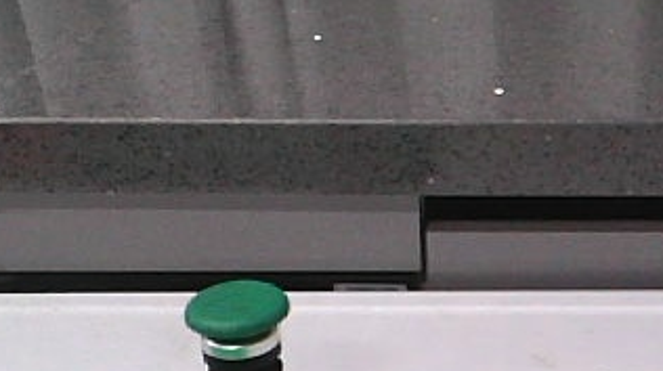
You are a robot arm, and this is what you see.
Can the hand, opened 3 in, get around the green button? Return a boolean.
True
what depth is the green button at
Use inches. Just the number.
15.1
